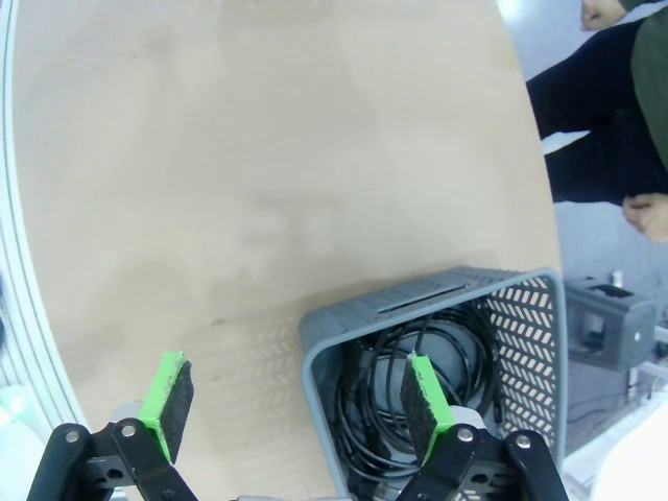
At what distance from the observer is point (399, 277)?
1.255 feet

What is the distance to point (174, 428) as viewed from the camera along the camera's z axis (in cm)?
10.4

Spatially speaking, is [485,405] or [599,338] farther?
[599,338]

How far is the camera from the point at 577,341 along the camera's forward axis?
57.91 inches

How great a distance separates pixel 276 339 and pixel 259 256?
0.08m

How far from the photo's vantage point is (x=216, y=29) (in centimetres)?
32.6

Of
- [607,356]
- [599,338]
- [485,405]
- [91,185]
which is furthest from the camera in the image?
[599,338]

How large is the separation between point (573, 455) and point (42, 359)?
2112 mm

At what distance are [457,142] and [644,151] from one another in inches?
16.84

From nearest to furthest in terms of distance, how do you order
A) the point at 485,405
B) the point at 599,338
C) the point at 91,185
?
the point at 91,185, the point at 485,405, the point at 599,338

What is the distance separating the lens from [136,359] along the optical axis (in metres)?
0.34

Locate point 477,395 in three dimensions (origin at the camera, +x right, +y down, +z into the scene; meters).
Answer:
(0.170, 0.160, 0.410)

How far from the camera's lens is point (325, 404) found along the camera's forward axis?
37.3cm

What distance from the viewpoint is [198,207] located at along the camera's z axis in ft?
1.12

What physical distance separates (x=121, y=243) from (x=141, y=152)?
0.09m

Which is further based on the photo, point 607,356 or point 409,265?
point 607,356

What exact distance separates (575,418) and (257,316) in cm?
189.5

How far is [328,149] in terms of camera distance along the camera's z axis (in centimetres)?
35.8

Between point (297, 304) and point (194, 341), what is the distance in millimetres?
109

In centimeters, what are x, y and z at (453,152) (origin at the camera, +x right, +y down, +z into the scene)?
(12.7, -11.4, 38.2)

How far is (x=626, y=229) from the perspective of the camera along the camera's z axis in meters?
1.49

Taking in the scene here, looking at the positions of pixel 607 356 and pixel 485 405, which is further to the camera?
pixel 607 356

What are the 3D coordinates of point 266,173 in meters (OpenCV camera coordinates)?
(-0.063, -0.081, 0.350)
